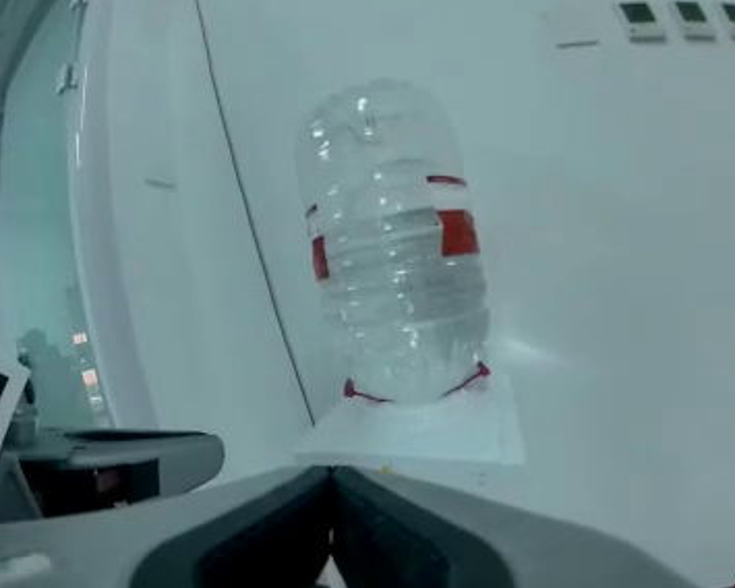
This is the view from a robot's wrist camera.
**Question:** Seen from the camera, which is farther off, the surface at column 390, row 158 or the surface at column 255, row 413?
**Answer:** The surface at column 255, row 413

**Question:** Give the depth of the surface at column 557, row 119 relative to the camera.
**Answer:** 50.4 cm

**Question:** From where the camera sits, does the surface at column 268, row 326 lie nearer than the surface at column 551, row 102? Write 1 for yes and 0 for no.
**Answer:** 0

**Question:** How far is it from the surface at column 557, row 119 over to the surface at column 551, row 102?
**Answer:** 3.5 cm

**Question:** What's the spatial distance between the surface at column 390, row 158 and the surface at column 255, row 413?
**Answer:** 71.9 cm

**Question:** Please compute the straight-line distance between the surface at column 605, row 336 and the surface at column 268, row 326.
**Answer:** 72.3 cm

